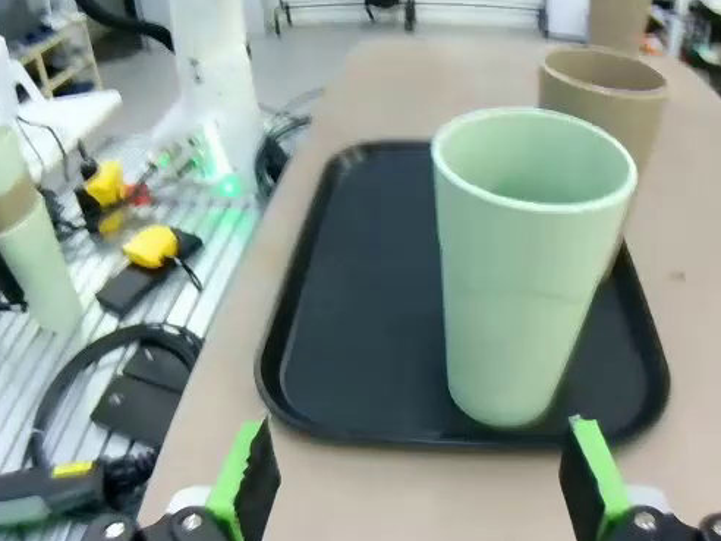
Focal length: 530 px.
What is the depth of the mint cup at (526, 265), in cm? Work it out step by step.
Real size ~ 7.6 cm
Edge pixels: (441, 271), (608, 260)
Apparent size = sqrt((608 - 441)**2 + (271 - 260)**2) = 167 px
Depth = focal length * real size / apparent size = 530 * 7.6 / 167 = 24.1 cm
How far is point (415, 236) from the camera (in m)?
0.433
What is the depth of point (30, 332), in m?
0.554
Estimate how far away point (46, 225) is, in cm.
49.0
